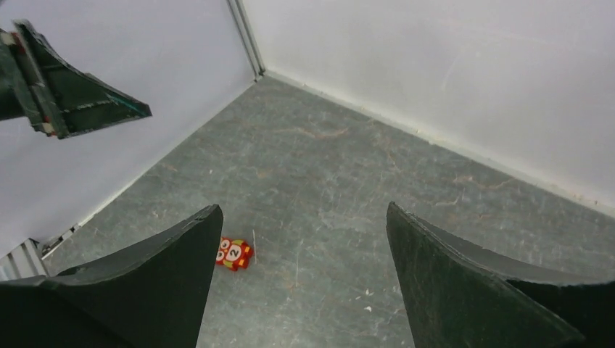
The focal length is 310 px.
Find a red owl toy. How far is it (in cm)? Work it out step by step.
Position in the image: (236, 253)
Endpoints: (231, 270), (238, 239)
Size in the image = sqrt((238 - 231)^2 + (270 - 239)^2) = 32 px
Real size ≈ 5.6 cm
Depth = focal length * real size / size in the image = 310 * 5.6 / 32 = 54.2 cm
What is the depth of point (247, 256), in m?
0.565
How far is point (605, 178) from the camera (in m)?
0.492
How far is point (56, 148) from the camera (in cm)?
67.3
